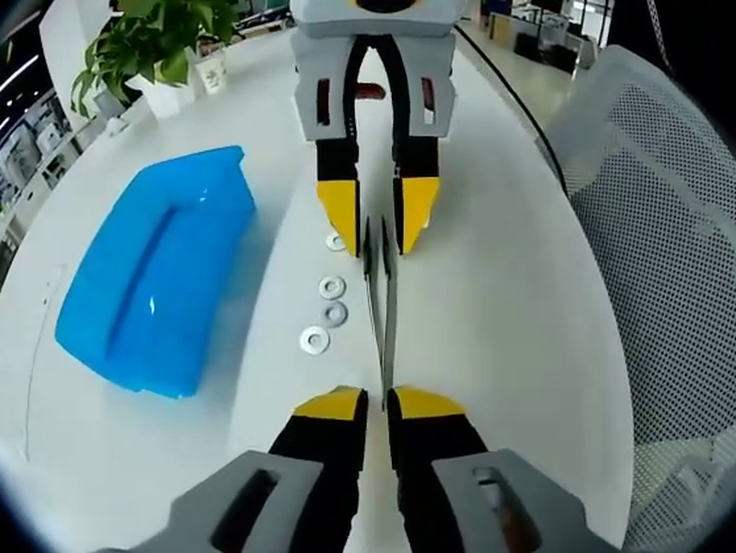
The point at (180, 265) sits 17.6 cm from the camera.
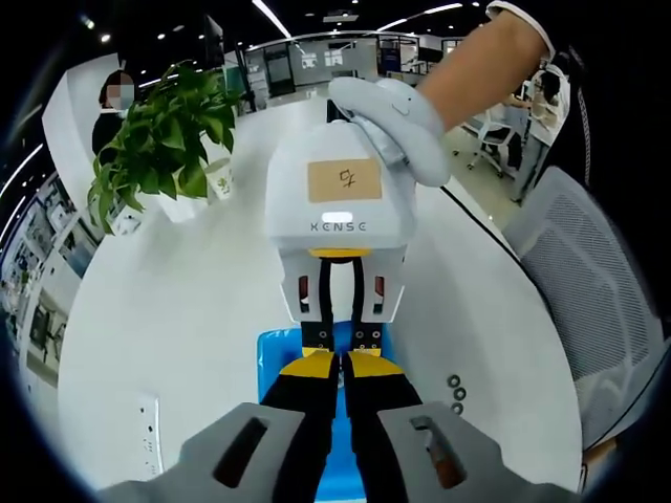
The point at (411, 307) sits 25.4 cm from the camera.
